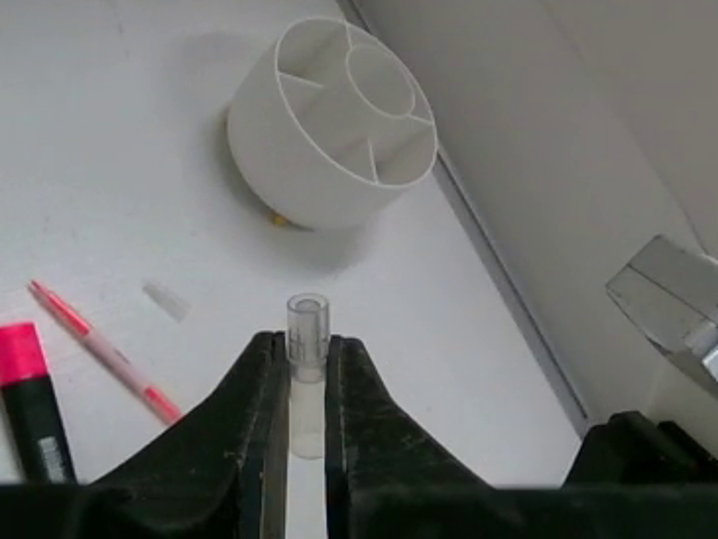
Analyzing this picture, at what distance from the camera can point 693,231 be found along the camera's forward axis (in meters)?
0.686

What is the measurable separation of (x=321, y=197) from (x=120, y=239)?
5.58 inches

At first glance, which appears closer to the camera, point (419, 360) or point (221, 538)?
point (221, 538)

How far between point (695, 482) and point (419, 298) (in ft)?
1.473

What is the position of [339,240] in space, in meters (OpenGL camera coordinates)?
(-0.016, 0.023, -0.630)

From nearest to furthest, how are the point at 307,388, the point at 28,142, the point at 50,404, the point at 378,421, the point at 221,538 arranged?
the point at 221,538
the point at 378,421
the point at 307,388
the point at 50,404
the point at 28,142

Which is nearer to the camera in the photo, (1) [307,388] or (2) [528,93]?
(1) [307,388]

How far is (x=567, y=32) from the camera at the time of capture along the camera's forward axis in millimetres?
724

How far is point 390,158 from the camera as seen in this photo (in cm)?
59.4

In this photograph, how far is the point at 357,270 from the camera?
629 mm

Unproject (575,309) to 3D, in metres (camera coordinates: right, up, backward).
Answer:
(0.214, -0.040, -0.768)

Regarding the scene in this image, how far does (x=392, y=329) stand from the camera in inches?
24.64

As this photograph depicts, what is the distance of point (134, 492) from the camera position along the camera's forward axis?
7.3cm

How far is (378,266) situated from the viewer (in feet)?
2.125

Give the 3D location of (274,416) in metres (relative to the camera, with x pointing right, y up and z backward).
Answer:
(-0.011, -0.020, -0.103)

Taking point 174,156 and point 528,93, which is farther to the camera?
point 528,93

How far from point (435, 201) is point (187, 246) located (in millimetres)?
279

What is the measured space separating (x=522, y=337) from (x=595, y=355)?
0.297 feet

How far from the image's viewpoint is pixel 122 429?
452mm

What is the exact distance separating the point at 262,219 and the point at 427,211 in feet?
0.626

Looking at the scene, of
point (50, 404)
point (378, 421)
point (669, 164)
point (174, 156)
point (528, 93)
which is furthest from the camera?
point (528, 93)

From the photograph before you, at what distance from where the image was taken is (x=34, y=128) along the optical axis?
19.67 inches

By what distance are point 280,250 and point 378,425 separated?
49.6cm
